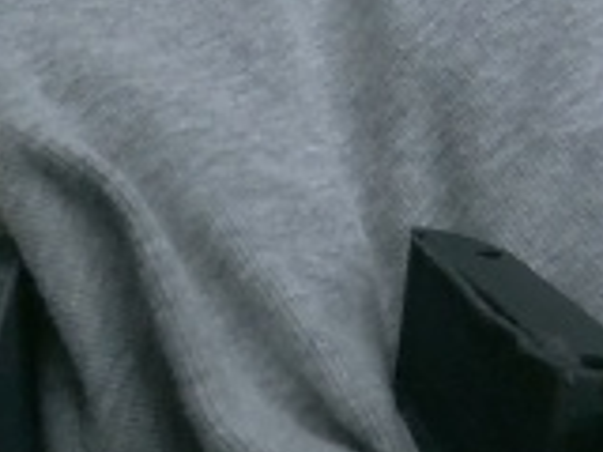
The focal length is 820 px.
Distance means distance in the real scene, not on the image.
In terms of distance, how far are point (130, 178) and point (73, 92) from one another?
0.043 ft

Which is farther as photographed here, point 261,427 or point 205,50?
point 205,50

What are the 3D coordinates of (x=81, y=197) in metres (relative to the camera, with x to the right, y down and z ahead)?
(-0.024, -0.003, 0.088)

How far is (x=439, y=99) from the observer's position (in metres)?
0.13

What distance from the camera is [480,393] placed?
84mm

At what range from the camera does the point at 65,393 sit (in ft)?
0.30

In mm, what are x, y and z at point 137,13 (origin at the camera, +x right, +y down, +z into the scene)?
(-22, -29, 109)

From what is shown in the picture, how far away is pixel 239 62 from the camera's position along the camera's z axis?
4.55 inches

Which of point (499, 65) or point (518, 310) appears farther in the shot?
point (499, 65)

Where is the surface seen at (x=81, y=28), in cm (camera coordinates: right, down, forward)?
(-2.8, -2.5, 10.1)

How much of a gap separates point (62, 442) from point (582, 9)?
0.369 feet

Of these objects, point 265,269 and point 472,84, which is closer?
point 265,269

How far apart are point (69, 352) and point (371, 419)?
34 mm

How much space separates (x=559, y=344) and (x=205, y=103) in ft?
0.17

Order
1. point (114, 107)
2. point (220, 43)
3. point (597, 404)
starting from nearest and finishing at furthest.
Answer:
1. point (597, 404)
2. point (114, 107)
3. point (220, 43)

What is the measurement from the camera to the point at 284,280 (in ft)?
0.31

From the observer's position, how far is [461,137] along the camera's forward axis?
126 mm

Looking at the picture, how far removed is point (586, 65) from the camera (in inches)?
5.50

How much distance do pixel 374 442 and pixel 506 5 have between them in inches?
3.28

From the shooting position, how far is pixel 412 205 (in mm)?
121

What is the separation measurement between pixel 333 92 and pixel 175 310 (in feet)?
0.17

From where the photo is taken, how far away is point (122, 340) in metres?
0.09

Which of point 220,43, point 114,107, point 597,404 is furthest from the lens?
point 220,43
